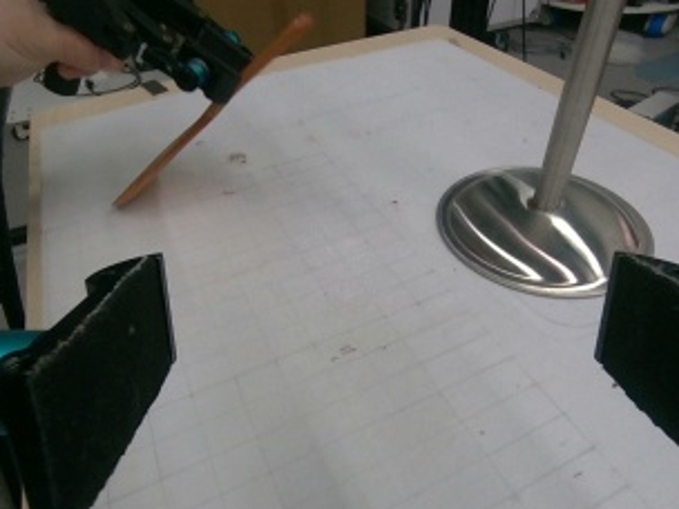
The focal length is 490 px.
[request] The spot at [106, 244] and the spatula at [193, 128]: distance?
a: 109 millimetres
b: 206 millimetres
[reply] a
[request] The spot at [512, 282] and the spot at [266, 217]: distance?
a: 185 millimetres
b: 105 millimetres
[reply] a
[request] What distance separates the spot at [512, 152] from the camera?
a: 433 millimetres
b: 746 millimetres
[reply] a
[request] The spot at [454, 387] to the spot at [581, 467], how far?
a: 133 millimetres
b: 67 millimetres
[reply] b
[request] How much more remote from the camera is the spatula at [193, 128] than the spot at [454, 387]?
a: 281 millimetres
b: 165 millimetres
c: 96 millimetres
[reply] c
